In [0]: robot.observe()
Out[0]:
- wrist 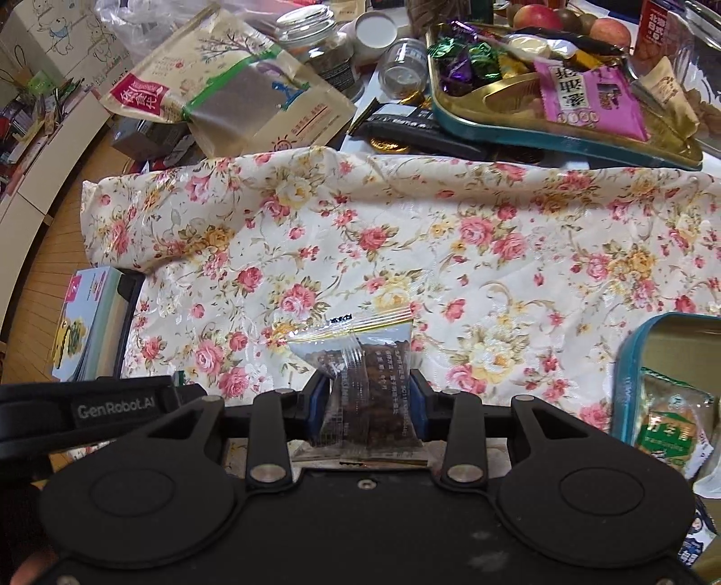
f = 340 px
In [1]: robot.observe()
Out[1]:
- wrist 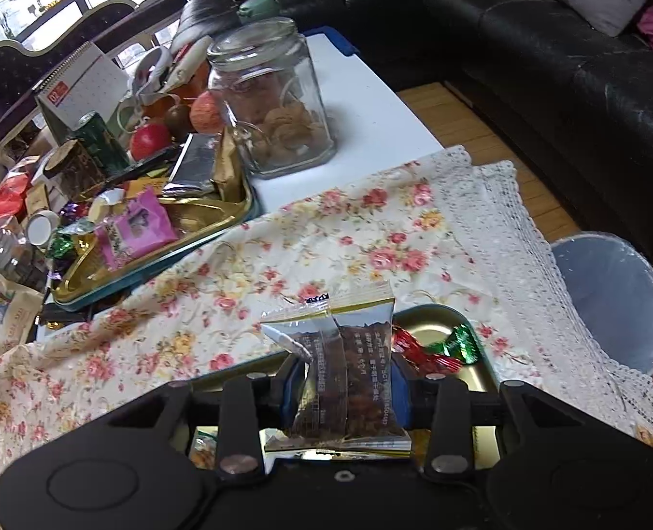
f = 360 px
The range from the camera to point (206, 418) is 8.6 centimetres.
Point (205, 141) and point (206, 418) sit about 45.1 centimetres from each other.
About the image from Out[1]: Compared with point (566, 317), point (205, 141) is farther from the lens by 18.0 centimetres.
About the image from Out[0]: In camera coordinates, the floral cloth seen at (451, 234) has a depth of 25.6 centimetres.
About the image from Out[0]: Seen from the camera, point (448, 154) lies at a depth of 26.6 centimetres.
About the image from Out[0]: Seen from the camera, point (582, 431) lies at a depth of 6.4 centimetres.
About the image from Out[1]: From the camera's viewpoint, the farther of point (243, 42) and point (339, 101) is point (339, 101).
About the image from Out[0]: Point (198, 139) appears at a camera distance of 25.2 centimetres.
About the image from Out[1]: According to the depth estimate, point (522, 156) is 77.5 centimetres from the camera.
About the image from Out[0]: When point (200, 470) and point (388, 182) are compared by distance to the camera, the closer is point (200, 470).
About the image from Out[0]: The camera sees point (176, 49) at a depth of 24.2 centimetres.
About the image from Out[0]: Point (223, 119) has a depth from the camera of 25.1 centimetres.
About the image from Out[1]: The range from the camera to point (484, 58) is 66.5 centimetres.
